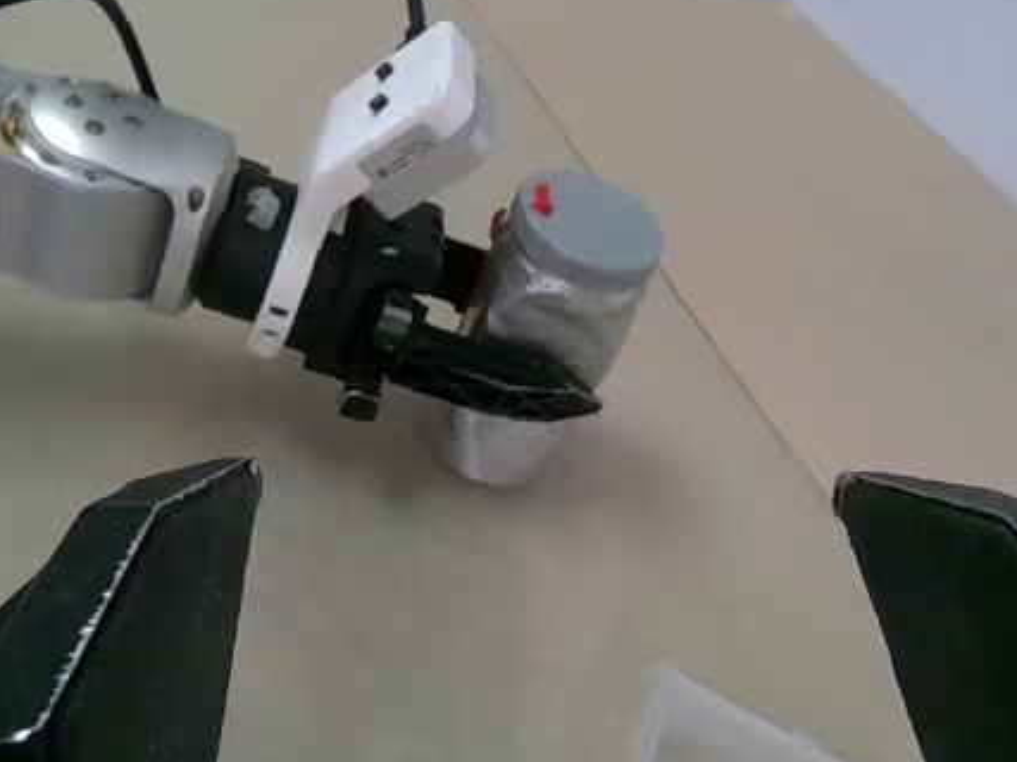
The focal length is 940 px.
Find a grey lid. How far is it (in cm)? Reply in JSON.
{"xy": [579, 225], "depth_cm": 29.7}
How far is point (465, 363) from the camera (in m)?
0.303
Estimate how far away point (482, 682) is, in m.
0.294
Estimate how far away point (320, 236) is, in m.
0.280
